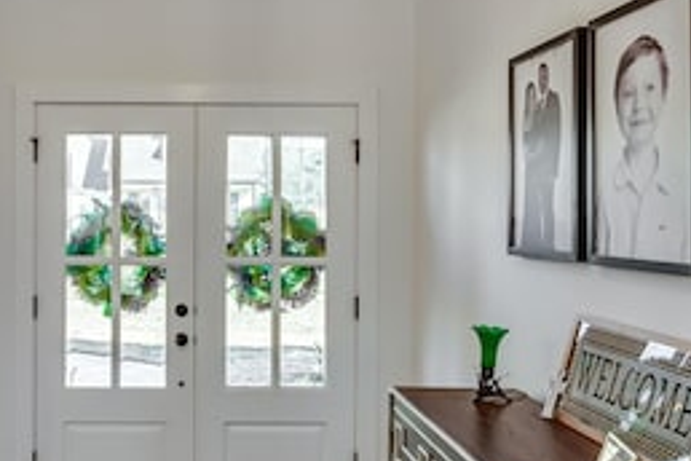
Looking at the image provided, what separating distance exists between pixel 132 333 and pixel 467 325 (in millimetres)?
1551

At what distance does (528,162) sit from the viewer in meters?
2.72

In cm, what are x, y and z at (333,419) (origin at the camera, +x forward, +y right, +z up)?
(403, -8, -91)

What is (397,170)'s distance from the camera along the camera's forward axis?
4.06 m

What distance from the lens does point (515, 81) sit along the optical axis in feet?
9.29

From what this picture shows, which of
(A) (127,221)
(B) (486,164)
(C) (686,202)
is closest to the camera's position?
(C) (686,202)

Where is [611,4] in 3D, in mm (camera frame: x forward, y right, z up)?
(2269, 665, 589)

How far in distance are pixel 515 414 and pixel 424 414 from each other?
0.28 m

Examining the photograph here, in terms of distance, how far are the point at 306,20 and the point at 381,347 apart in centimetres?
162

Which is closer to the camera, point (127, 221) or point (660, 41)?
point (660, 41)

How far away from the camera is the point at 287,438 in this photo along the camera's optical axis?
3992mm

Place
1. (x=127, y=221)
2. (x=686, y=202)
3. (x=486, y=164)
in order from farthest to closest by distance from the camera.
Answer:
(x=127, y=221)
(x=486, y=164)
(x=686, y=202)

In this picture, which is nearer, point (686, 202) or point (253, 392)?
point (686, 202)

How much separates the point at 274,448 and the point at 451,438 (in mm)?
1995

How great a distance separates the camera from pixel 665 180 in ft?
6.55

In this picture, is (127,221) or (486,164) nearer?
(486,164)

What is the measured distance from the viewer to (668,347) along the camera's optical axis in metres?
2.01

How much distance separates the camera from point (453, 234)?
354 cm

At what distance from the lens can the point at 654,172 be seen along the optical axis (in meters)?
2.04

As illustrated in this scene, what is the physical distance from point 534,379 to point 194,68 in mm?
2103

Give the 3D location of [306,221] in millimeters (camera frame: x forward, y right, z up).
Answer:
(3968, -209, 47)

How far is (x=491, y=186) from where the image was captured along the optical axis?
10.3 feet

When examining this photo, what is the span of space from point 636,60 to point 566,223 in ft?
1.74
